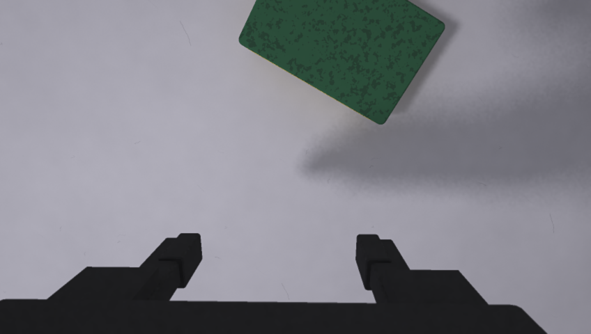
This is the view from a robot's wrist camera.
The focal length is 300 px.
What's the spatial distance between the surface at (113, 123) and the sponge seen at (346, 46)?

16.8 cm

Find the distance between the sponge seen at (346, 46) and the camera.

16.1 cm

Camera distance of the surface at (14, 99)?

21.4 cm

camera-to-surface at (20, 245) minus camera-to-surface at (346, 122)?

3.7 cm

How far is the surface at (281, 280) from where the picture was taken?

24.0 cm

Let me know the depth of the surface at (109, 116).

21.4 cm

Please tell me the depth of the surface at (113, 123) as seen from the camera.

21.5 cm

